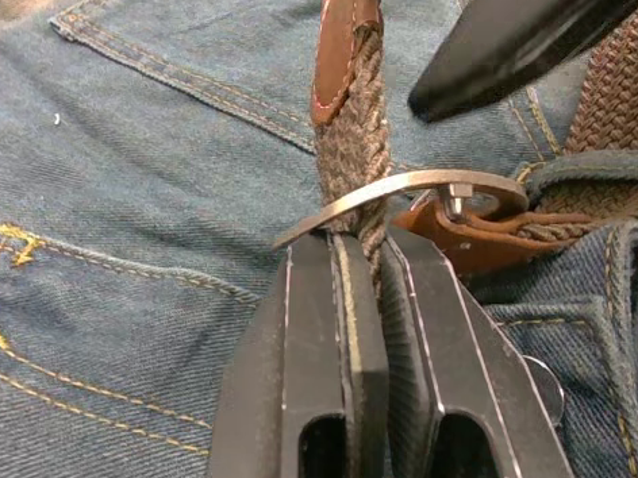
how far between the surface at (102, 170) and the silver buckle @ (408, 184)
Give it in centimeters.
13.0 cm
Give me the depth of the silver buckle @ (408, 184). Give it in centimeters.
9.0 cm
Where along the depth axis is the braided belt @ (349, 123), counting from the camera (centimeters)?
10.2 cm
The braided belt @ (349, 123) and the surface at (49, 115): distance (centimeters)?
14.8 cm
What depth does the camera see the surface at (135, 353) at (centimeters)?
14.2 cm
